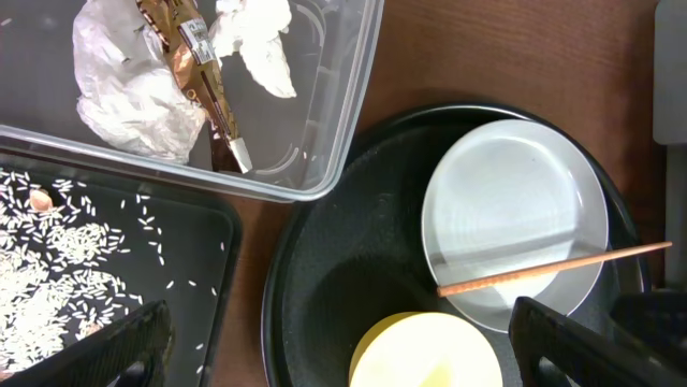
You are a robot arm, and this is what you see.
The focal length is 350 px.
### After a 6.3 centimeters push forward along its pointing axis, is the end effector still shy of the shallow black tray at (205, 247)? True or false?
True.

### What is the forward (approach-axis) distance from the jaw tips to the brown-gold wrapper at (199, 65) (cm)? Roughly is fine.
~18 centimeters.

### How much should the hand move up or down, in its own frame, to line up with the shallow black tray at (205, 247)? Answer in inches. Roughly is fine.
Down by 3 inches.

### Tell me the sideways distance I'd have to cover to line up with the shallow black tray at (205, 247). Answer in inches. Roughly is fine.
Left by 4 inches.

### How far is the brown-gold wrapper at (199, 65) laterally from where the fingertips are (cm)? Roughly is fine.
Left by 10 centimeters.

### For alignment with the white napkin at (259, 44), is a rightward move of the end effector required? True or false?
False.

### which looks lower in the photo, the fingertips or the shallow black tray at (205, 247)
The fingertips.

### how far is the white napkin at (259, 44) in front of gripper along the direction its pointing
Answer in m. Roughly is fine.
~0.21 meters.

